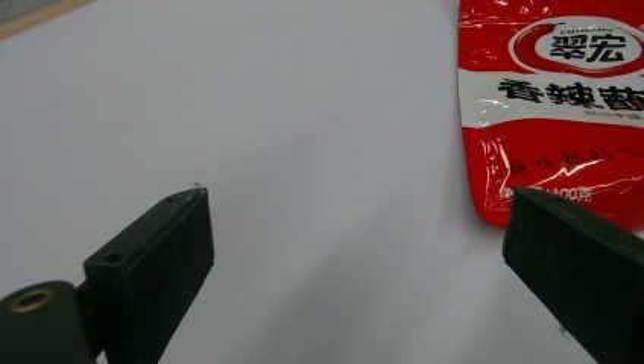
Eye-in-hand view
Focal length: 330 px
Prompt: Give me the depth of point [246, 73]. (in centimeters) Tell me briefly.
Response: 23.9cm.

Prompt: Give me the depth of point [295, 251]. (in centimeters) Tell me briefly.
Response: 15.8cm.

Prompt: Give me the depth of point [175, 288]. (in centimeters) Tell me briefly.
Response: 7.4cm.

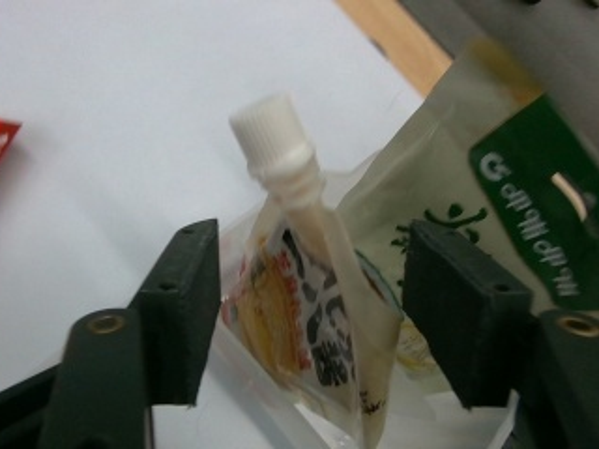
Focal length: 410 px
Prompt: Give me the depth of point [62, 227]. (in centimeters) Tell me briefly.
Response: 22.6cm.

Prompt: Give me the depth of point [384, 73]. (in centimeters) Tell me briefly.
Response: 34.6cm.

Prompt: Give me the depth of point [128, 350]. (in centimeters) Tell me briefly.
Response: 5.9cm.

